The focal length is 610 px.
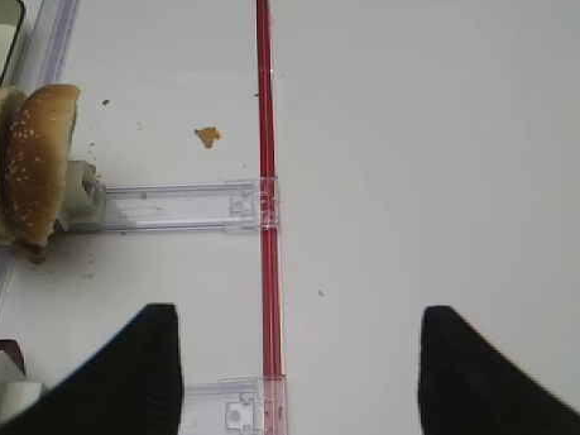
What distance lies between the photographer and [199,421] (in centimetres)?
29.6

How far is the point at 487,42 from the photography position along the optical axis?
44.2 centimetres

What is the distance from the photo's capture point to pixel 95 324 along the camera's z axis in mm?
321

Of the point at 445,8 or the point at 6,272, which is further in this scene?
the point at 445,8

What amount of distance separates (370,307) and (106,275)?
0.142m

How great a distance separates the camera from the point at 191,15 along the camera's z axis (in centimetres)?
45.4

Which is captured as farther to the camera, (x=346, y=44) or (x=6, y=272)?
(x=346, y=44)

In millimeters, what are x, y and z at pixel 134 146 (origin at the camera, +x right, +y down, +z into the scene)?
(-96, -44, 383)

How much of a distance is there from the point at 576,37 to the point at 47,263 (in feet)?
1.282

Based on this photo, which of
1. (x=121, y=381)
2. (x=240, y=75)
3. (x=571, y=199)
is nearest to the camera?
(x=121, y=381)

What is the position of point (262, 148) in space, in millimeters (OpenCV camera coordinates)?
(-17, -43, 384)

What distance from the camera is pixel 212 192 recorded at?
0.365m

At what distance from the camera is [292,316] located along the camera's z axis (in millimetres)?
324

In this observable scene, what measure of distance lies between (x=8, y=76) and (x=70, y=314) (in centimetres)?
16.0

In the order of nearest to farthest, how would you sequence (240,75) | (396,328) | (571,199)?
1. (396,328)
2. (571,199)
3. (240,75)

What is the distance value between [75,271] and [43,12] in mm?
218

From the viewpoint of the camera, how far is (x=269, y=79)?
0.419 m

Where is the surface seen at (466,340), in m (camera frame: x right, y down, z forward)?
(0.029, 0.020, 0.100)

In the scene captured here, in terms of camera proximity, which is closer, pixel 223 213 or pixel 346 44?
pixel 223 213

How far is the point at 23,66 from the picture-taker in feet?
1.357

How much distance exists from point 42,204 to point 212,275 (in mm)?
97

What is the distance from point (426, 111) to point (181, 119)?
0.528 ft

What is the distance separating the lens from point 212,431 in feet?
0.963
